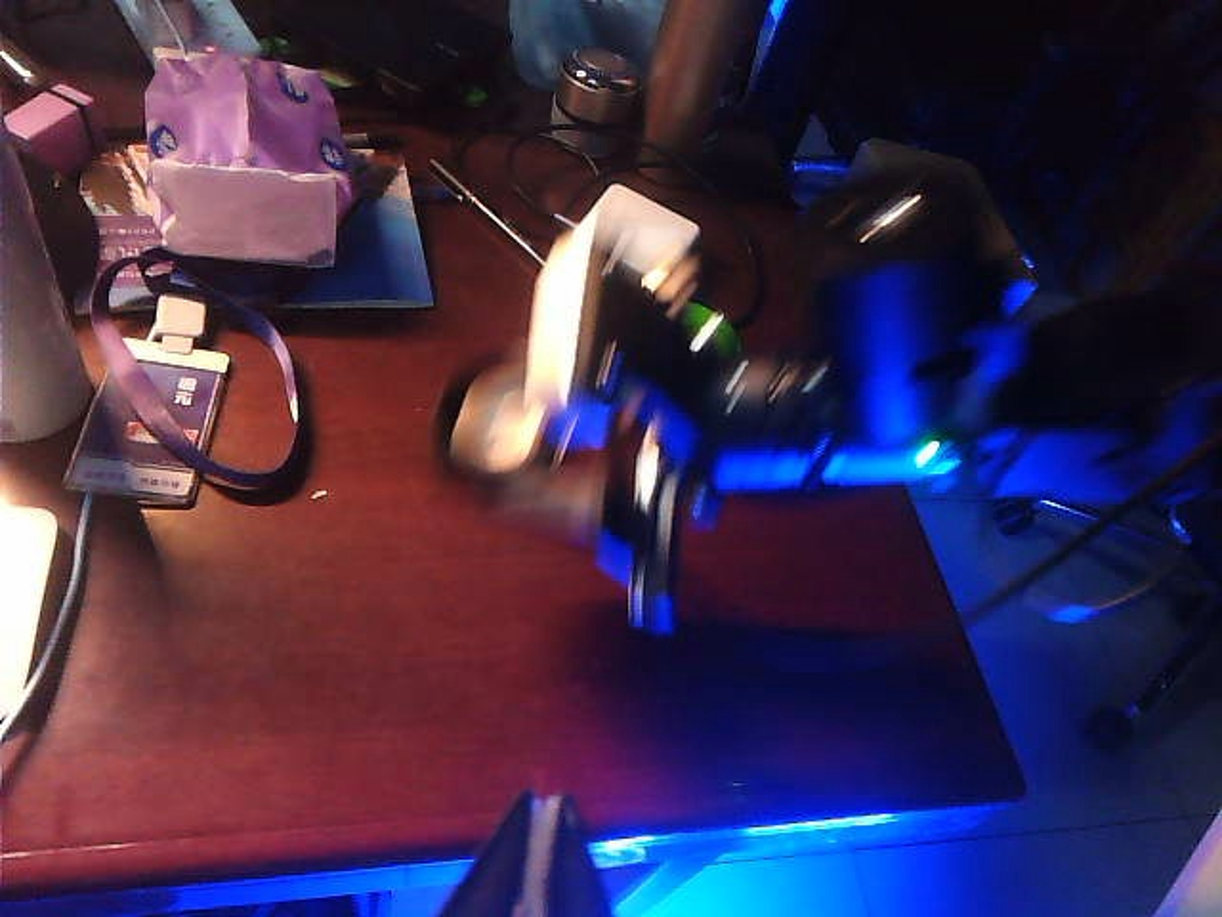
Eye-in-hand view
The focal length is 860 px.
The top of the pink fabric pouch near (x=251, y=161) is 3.8 inches above the table.
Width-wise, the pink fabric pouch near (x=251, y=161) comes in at 5.0 inches.
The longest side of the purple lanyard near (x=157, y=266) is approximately 6.0 inches.
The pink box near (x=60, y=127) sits 21.6 inches from the camera.
